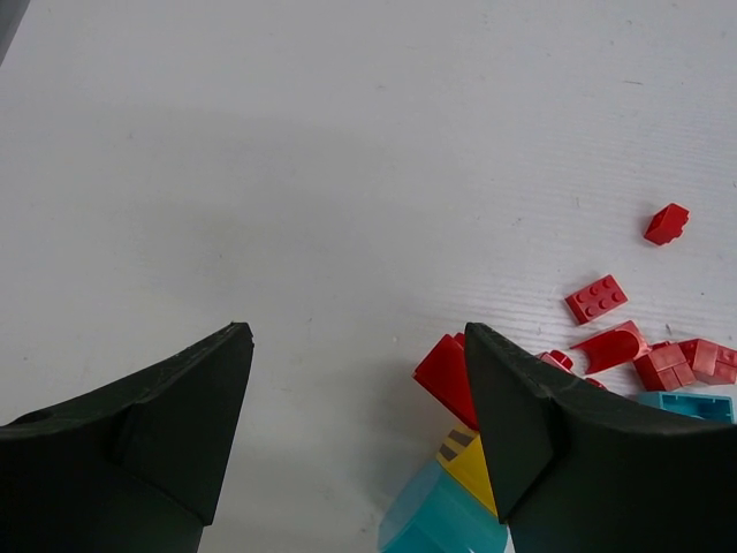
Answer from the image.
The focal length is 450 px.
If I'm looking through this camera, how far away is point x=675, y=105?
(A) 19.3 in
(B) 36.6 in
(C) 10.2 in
C
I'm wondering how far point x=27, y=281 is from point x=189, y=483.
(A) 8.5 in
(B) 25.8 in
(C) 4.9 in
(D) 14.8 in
A
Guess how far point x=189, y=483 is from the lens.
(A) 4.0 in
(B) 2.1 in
A
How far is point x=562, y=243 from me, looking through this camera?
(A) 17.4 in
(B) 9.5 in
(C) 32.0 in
B
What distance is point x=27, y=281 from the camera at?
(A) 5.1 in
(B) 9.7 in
B
